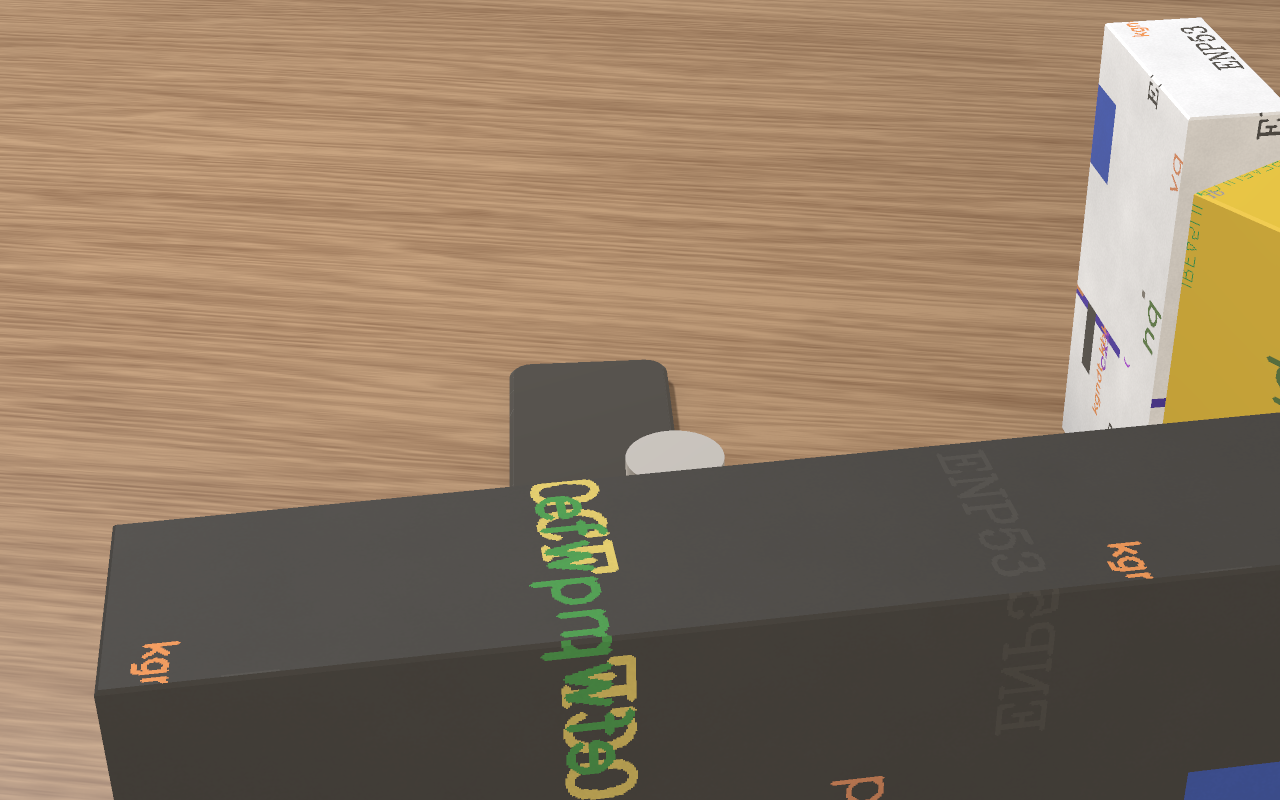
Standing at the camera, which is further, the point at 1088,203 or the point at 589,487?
the point at 1088,203

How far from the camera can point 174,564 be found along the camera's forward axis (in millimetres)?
436

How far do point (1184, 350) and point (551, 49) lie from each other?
0.700 meters

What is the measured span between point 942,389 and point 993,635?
18.90 inches

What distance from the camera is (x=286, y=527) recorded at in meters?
0.447

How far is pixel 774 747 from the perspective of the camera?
1.422ft

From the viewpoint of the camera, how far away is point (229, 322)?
3.154 ft

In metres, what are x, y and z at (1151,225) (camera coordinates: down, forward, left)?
(-0.063, 0.746, -0.183)

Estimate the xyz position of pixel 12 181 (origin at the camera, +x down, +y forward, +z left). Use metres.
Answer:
(-0.115, 1.096, 0.331)

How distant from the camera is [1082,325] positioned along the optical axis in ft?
2.735

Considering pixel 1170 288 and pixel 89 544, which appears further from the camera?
pixel 89 544

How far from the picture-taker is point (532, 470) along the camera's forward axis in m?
0.835

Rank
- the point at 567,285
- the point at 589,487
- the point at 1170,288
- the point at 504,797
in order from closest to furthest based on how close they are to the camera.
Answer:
the point at 504,797
the point at 589,487
the point at 1170,288
the point at 567,285

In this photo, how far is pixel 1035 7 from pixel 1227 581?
91.6 centimetres

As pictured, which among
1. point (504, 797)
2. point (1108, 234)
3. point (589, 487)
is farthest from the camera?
point (1108, 234)

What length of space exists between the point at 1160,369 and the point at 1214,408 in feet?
0.496

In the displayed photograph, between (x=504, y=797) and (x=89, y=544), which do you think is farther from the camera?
(x=89, y=544)

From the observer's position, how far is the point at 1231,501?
450 mm

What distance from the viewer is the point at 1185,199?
28.27 inches

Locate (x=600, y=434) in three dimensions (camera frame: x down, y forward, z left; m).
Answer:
(0.014, 0.858, 0.016)

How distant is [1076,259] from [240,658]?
67.1 centimetres

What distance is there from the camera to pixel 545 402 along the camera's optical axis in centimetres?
88.0

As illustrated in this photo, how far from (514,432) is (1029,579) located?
453 mm
